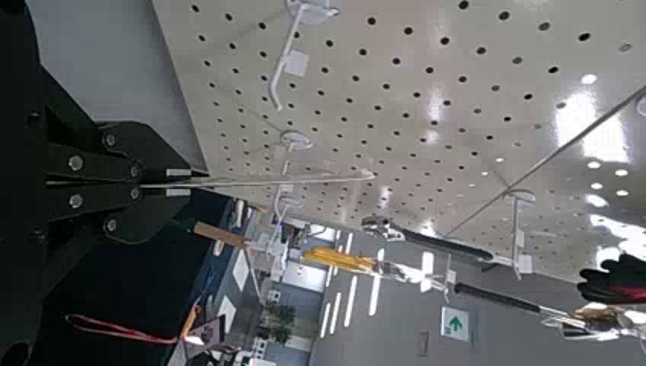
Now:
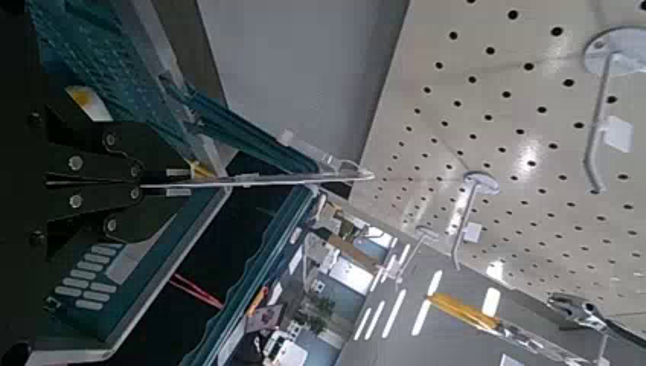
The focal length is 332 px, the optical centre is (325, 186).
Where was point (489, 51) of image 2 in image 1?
[228, 17]
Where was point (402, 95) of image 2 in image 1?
[193, 73]
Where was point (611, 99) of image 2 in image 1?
[330, 43]
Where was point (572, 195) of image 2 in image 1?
[359, 134]
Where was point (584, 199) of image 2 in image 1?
[368, 134]
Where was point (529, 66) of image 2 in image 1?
[262, 25]
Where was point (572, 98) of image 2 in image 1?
[306, 47]
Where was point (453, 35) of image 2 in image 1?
[195, 8]
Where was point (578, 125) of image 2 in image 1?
[324, 70]
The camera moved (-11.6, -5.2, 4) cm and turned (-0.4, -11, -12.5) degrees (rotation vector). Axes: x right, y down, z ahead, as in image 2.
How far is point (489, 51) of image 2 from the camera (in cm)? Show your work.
Match in image 1: (228, 17)
Lens distortion: small
Corrected for the turn = (228, 17) rotated by (0.4, 11, 12.5) degrees = (331, 9)
Shift in x = 331 - 489 = -158 px
Pixels from centre = 331 - 325 = 6 px
Depth = (focal length * move right - pixels from centre * move ahead) / shift = (332 * (-11.6) - 6 * 4) / (-158) = (-3851.2 - 24) / (-158) = -3875.2 / (-158) = 24.5 cm
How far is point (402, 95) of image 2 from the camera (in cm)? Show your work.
Match in image 1: (193, 73)
Lens distortion: small
Corrected for the turn = (193, 73) rotated by (0.4, 11, 12.5) degrees = (288, 58)
Shift in x = 288 - 402 = -114 px
Pixels from centre = 288 - 325 = -37 px
Depth = (focal length * move right - pixels from centre * move ahead) / shift = (332 * (-11.6) - (-37) * 4) / (-114) = (-3851.2 - (-148)) / (-114) = -3703.2 / (-114) = 32.5 cm
